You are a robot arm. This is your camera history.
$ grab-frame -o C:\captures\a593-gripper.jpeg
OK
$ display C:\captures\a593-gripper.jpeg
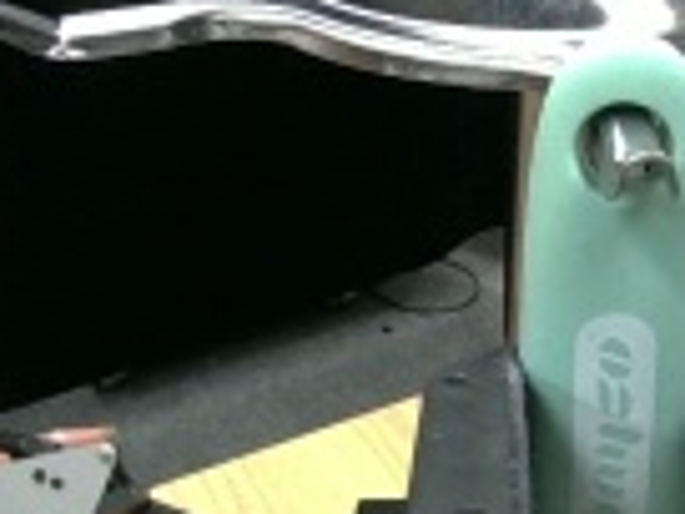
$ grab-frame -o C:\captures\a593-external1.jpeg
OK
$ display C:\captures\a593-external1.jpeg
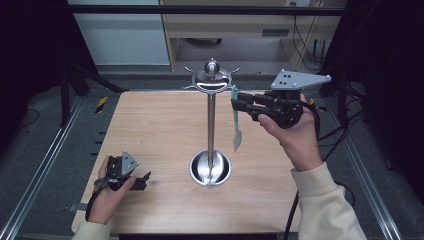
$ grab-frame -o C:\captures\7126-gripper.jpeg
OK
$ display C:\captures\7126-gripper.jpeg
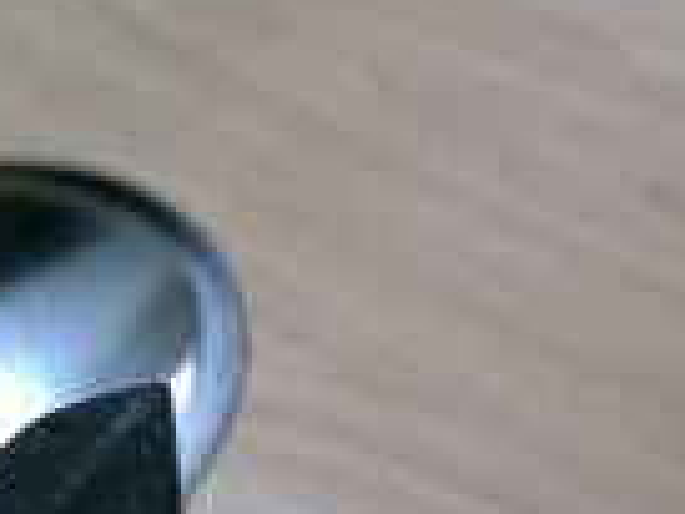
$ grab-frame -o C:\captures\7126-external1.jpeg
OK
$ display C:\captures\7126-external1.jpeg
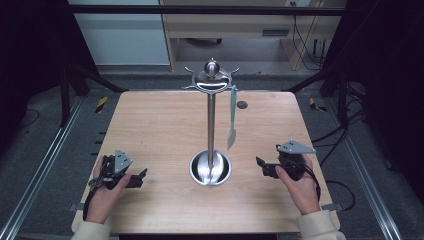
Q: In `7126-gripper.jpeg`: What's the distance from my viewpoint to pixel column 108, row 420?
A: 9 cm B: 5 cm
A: A
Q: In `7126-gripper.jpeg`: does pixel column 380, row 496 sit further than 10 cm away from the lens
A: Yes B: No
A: A
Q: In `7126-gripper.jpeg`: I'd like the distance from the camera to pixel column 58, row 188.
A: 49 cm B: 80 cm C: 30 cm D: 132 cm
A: C
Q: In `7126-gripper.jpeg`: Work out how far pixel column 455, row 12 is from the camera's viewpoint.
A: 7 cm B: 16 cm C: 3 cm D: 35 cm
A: D
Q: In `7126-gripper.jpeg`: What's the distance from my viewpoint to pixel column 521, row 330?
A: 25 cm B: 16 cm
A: A
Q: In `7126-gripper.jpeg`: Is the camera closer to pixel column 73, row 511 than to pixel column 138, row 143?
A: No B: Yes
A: B
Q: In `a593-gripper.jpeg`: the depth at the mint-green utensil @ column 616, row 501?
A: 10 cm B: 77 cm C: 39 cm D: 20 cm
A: A
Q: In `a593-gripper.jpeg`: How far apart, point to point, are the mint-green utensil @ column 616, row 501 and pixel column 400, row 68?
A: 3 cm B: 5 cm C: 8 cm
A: B
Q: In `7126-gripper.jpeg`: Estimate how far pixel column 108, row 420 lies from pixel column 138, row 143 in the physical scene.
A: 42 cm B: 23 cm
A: B
